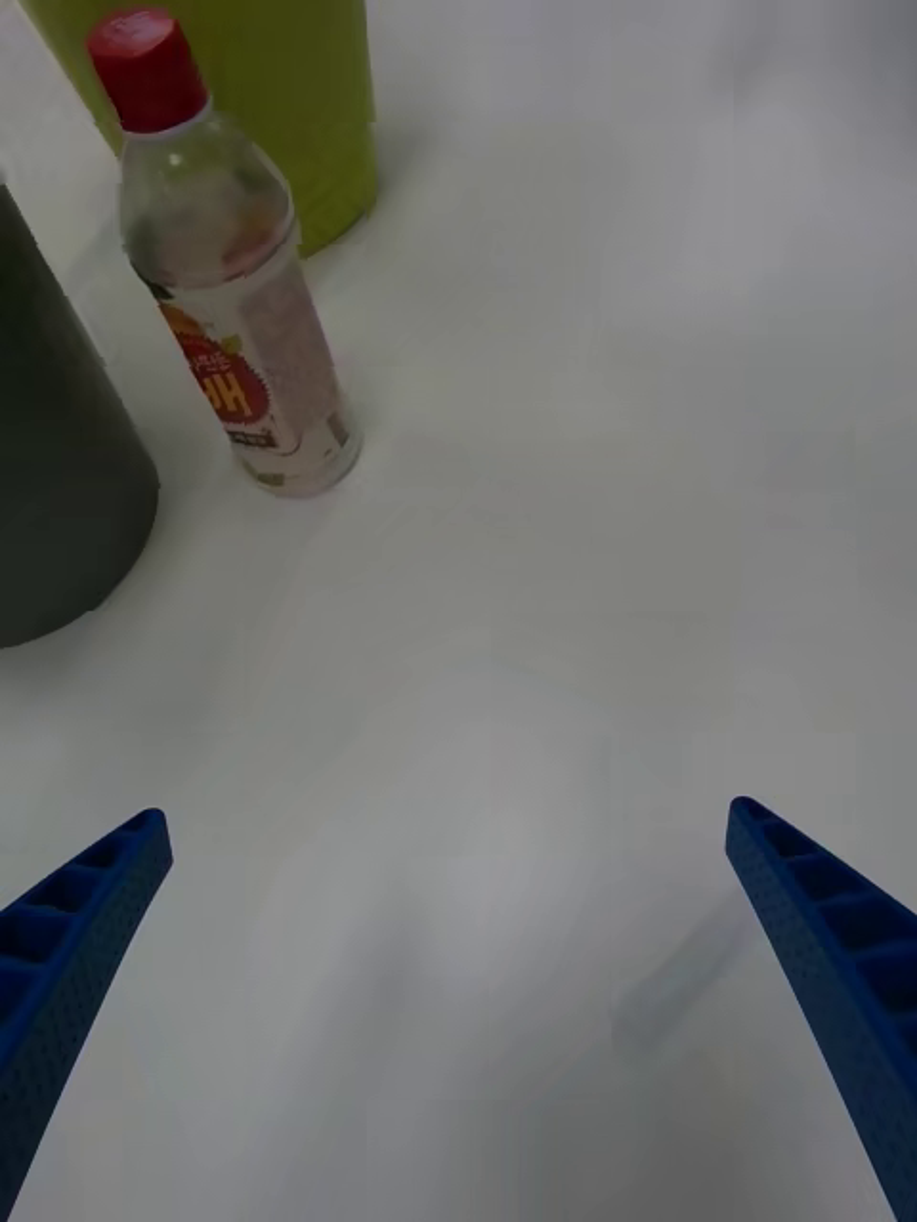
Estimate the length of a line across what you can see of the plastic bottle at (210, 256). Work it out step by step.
Actual size ≈ 6.3 cm
Endpoints: (137, 276), (296, 233)
Apparent size = sqrt((296 - 137)^2 + (276 - 233)^2) = 165 px
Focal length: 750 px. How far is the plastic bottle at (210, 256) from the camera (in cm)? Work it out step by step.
Depth = focal length * actual size / apparent size = 750 * 6.3 / 165 = 28.6 cm
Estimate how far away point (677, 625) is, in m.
0.36
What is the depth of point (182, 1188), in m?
0.28
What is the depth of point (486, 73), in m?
0.55
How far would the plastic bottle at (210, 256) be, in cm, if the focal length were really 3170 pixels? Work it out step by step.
Depth = focal length * actual size / apparent size = 3170 * 6.3 / 165 = 121.0 cm
